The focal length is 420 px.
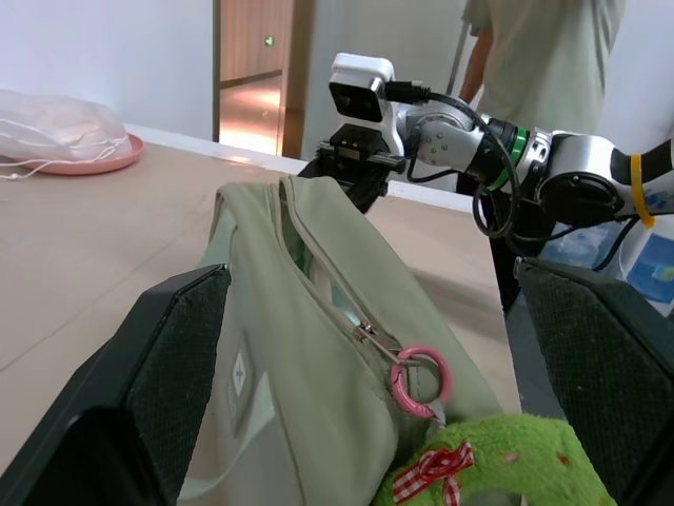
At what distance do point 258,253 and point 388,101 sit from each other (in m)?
0.19

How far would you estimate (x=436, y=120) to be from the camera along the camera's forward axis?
36.3cm

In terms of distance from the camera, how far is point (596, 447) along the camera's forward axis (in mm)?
72

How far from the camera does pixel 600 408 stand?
7.1cm

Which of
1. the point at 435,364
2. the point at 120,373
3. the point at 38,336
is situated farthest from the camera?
the point at 38,336

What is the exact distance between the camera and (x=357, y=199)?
360mm

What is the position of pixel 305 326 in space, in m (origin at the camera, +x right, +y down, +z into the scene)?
(-0.014, 0.032, 0.184)

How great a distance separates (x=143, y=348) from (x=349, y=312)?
5.74 inches

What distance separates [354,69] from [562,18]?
0.89 metres

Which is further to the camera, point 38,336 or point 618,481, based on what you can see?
point 38,336

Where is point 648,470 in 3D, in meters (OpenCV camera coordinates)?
(0.046, 0.032, 0.061)

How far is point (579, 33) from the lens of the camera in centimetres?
93.2

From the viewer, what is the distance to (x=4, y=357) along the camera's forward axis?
1.009 feet

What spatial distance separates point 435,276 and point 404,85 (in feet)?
0.82

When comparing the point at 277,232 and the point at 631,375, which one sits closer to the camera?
the point at 631,375

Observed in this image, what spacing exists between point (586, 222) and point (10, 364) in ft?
1.60

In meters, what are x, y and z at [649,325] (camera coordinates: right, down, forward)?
(0.049, 0.011, 0.065)

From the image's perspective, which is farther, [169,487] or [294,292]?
[294,292]

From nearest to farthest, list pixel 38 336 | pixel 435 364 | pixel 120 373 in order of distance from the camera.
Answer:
pixel 120 373 < pixel 435 364 < pixel 38 336

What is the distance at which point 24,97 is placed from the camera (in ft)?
2.05

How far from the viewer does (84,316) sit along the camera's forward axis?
0.35m

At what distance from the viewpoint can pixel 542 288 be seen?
0.09 meters

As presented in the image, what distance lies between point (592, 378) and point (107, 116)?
79.9cm
